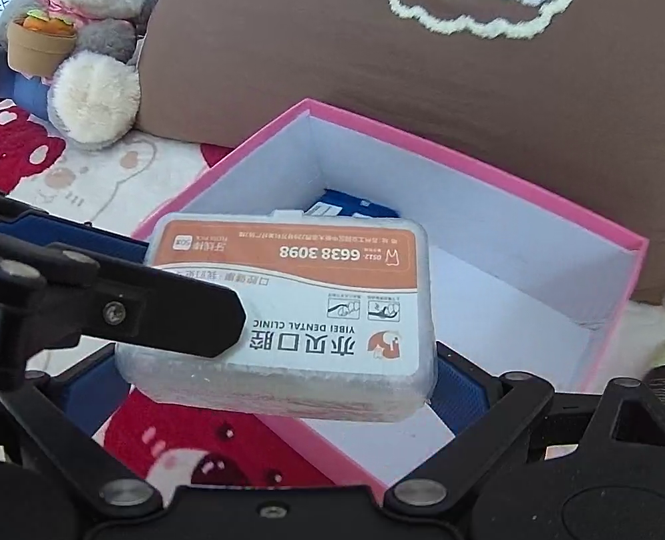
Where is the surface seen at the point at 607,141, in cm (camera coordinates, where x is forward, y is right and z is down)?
(28.5, 18.4, -8.1)

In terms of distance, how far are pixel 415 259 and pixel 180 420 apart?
10.81 inches

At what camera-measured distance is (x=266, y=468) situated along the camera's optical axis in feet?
1.041

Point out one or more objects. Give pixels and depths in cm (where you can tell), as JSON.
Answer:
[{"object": "orange dental-clinic label", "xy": [297, 309], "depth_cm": 12.7}, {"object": "blue snack packet", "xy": [350, 209]}, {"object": "open pink carton", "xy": [477, 169], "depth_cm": 32.1}]

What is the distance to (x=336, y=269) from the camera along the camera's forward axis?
0.133 m

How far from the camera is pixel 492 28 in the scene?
0.975 ft

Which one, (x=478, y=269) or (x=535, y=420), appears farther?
(x=478, y=269)

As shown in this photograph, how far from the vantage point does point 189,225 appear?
0.142 m

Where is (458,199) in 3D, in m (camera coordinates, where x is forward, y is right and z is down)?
(0.357, 0.093, -0.051)

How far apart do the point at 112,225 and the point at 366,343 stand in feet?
1.454

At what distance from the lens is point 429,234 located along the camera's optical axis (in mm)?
410

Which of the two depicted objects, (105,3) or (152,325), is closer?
(152,325)

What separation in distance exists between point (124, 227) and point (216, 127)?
0.145 meters

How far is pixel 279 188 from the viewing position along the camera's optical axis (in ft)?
1.373

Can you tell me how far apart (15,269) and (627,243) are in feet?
1.016

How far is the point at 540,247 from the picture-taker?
32.9 cm

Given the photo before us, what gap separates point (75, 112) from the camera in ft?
1.703

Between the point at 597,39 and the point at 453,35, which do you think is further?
the point at 453,35
